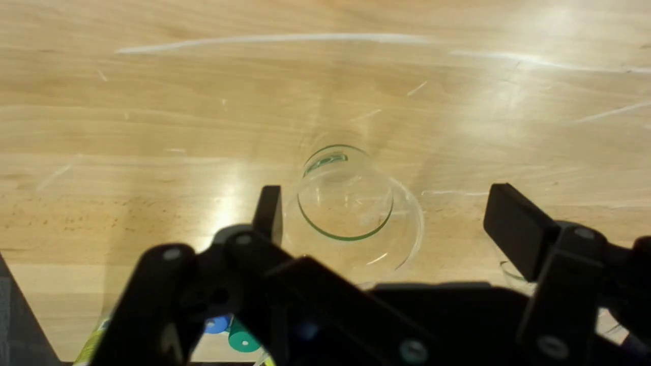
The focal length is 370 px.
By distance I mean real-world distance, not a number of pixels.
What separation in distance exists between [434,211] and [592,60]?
173mm

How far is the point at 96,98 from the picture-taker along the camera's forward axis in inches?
11.36

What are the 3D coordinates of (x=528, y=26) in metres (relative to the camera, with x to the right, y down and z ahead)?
(0.145, -0.111, 0.270)

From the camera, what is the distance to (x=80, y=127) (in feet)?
0.986

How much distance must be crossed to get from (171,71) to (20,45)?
0.344 ft

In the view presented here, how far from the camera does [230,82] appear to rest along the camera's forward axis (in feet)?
0.935

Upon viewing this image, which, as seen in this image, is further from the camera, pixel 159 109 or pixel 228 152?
pixel 228 152

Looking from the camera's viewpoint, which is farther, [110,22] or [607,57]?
[607,57]

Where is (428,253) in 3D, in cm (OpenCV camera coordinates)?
(10.3, 7.7, 38.2)

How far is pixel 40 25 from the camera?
0.261 m

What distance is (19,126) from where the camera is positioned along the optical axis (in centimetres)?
29.8

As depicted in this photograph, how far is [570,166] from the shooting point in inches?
13.10

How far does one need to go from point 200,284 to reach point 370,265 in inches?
11.84

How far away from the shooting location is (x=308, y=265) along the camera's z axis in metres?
0.095

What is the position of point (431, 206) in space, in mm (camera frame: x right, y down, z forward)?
(97, 26, 351)

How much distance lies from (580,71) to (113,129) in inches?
14.68

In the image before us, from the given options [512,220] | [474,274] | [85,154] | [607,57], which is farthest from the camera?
[474,274]

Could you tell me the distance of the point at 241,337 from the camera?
0.394 meters

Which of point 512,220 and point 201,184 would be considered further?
point 201,184

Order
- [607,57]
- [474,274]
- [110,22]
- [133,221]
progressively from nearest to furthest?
[110,22], [607,57], [133,221], [474,274]

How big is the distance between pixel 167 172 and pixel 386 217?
8.03 inches

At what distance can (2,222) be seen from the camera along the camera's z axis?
1.137 feet

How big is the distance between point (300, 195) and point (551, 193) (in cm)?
23.5
